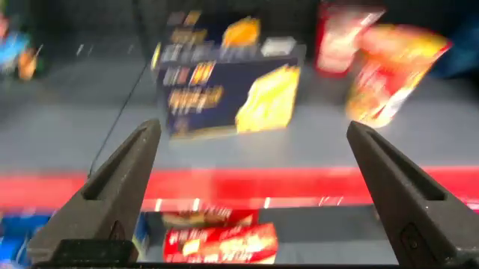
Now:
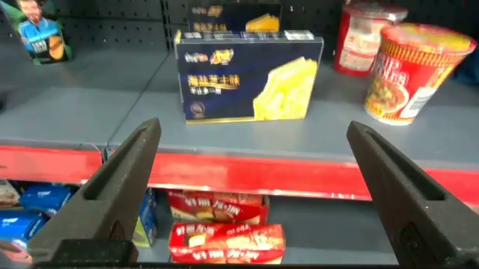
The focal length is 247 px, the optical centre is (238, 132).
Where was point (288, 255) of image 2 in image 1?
[281, 252]
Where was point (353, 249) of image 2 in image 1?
[343, 241]
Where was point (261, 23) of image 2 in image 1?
[243, 27]
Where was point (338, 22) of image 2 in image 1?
[315, 24]
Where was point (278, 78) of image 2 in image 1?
[260, 89]
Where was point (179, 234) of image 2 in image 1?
[172, 243]
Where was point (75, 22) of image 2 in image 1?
[46, 33]
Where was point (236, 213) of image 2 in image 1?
[228, 215]
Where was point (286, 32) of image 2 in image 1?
[268, 40]
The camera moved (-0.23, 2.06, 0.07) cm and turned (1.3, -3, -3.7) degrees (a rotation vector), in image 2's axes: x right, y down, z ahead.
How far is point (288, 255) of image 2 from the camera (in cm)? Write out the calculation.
In image 1: (281, 252)
Lens distortion: small
Corrected for the turn = (281, 252) rotated by (-1.3, 3, 3.7) degrees = (287, 263)
Disparity in y = 263 - 255 = 8 px, too small to triangulate
Estimated depth ≈ 59.3 cm
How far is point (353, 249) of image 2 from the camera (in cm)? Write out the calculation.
In image 1: (343, 241)
Lens distortion: small
Corrected for the turn = (343, 241) rotated by (-1.3, 3, 3.7) degrees = (352, 258)
Disparity in y = 258 - 249 = 9 px, too small to triangulate
Estimated depth ≈ 60.6 cm
